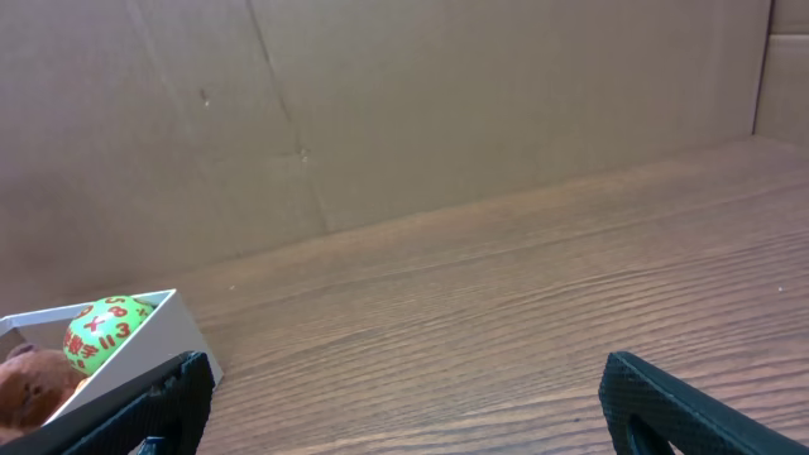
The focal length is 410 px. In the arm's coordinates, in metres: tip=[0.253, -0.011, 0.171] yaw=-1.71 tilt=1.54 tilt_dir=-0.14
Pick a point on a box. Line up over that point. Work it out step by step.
Box: at (159, 340)
Going straight down, the gripper lands: below the image
Error right in the image ~ -0.226 m
Error up in the image ~ 0.183 m
Image right, in the arm's axes = (cos(yaw), sin(yaw)) = (cos(-1.71), sin(-1.71)) = (-0.139, -0.990)
Image up, in the arm's axes = (-sin(yaw), cos(yaw)) = (0.990, -0.139)
Move = error right * image right + error up * image up = -0.226 * (-0.139, -0.990) + 0.183 * (0.990, -0.139) = (0.213, 0.198) m
Target = tip + move = (0.253, -0.011) + (0.213, 0.198) = (0.466, 0.187) m
Length of the move = sqrt(0.213**2 + 0.198**2) = 0.291 m
Lined up before moving (within 0.02 m)? 0.291 >= 0.02, so no
